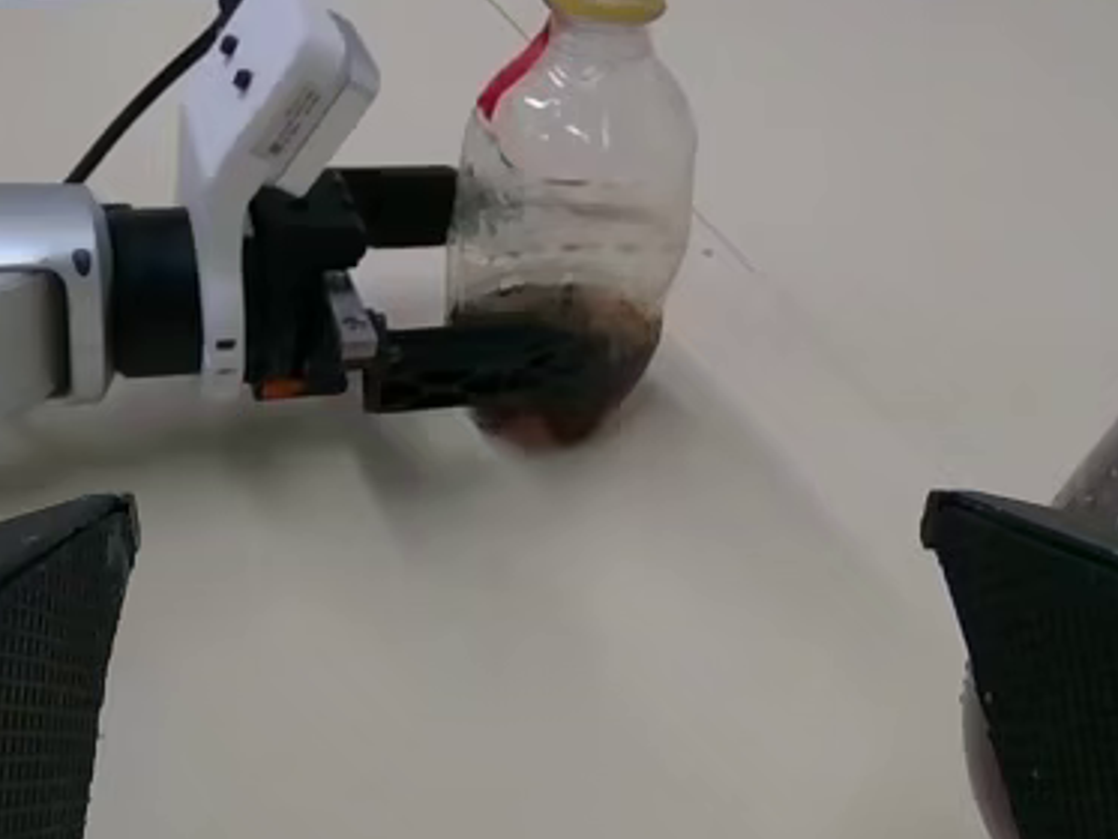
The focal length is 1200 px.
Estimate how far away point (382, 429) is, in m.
0.376
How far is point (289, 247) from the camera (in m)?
0.311
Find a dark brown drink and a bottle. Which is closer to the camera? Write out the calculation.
Dark brown drink: at (612, 334), depth ~ 35.5 cm
Bottle: at (579, 148), depth ~ 32.1 cm
Compare the depths: 32.1 < 35.5
Closer: bottle
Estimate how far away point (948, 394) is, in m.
0.404
